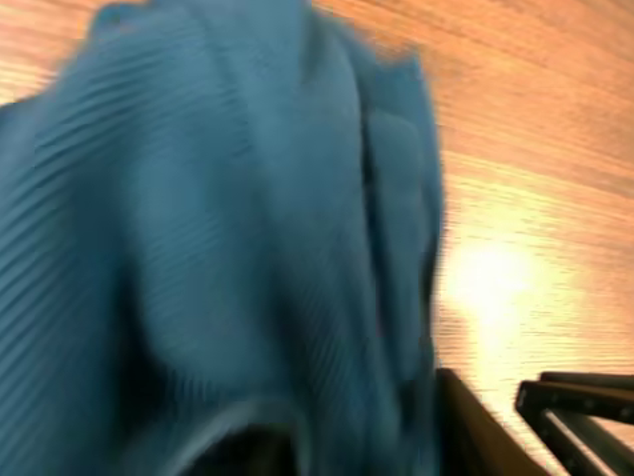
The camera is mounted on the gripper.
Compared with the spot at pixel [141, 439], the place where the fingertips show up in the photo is higher.
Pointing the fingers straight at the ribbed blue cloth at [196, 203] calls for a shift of 6.1cm left and 1.8cm up.
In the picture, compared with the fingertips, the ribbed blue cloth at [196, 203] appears higher.
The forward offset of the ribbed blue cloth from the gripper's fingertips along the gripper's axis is 6.6cm.
